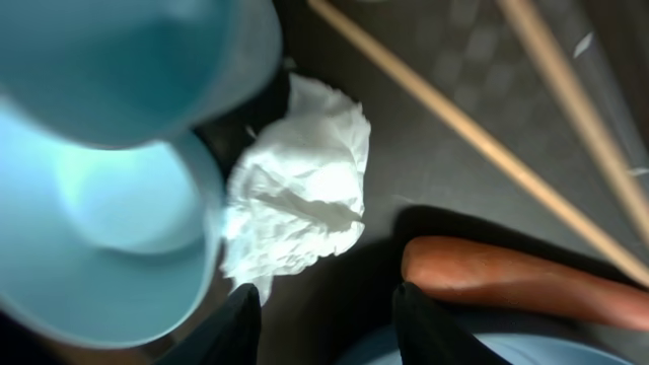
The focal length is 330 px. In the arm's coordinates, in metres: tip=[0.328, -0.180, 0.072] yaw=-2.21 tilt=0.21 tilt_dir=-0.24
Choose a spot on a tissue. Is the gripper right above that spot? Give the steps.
Tissue: pixel (294, 211)
Where the gripper would land: (338, 209)
Offset right in the image ≈ -0.015 m
Offset up in the image ≈ 0.015 m
Image right, in the arm's axes = (cos(yaw), sin(yaw)) = (cos(-2.21), sin(-2.21)) = (-0.597, -0.803)
Image up, in the arm's axes = (-sin(yaw), cos(yaw)) = (0.803, -0.597)
Move = offset right · image right + offset up · image up = -0.015 · (-0.597, -0.803) + 0.015 · (0.803, -0.597) = (0.021, 0.003) m
Target = tip + move = (0.328, -0.180) + (0.021, 0.003) = (0.349, -0.177) m
Distance to move = √(0.021² + 0.003²) = 0.021 m
Lined up (within 0.02 m)? 0.021 ≥ 0.02, so no
